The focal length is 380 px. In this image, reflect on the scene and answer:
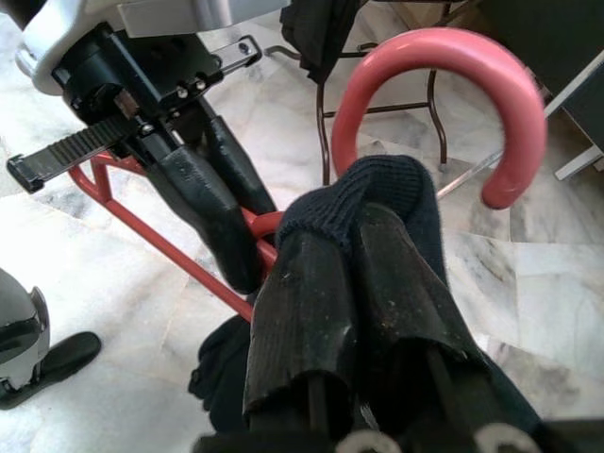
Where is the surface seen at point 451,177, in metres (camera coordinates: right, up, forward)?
(0.453, 0.135, 1.177)

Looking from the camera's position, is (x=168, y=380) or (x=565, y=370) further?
(x=565, y=370)

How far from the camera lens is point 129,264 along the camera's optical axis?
2.744ft

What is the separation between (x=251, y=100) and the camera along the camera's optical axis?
1.121 metres

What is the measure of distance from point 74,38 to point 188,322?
2.487 feet

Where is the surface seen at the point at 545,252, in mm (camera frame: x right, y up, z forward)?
(711, -91, 1125)

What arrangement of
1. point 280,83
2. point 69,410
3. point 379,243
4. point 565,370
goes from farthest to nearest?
point 280,83 > point 565,370 > point 69,410 > point 379,243

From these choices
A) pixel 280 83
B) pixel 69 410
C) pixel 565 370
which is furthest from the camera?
pixel 280 83

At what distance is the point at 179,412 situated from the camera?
2.402 feet

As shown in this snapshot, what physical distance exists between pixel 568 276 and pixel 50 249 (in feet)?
4.426

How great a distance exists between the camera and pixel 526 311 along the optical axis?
3.329 feet

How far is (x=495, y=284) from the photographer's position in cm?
103.4

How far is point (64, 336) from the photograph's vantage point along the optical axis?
29.25 inches

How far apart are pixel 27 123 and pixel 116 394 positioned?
696 mm

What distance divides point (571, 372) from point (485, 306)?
0.259m

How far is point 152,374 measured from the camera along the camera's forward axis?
0.752 m

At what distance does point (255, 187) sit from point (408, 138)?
113.4cm

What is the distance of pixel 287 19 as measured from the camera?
0.663 metres

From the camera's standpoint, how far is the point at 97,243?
2.753 ft

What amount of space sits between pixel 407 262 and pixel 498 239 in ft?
3.876

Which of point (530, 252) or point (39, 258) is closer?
point (39, 258)

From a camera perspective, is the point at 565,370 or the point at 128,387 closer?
the point at 128,387

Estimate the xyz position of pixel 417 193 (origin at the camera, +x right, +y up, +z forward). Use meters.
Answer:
(0.028, 0.007, 0.094)
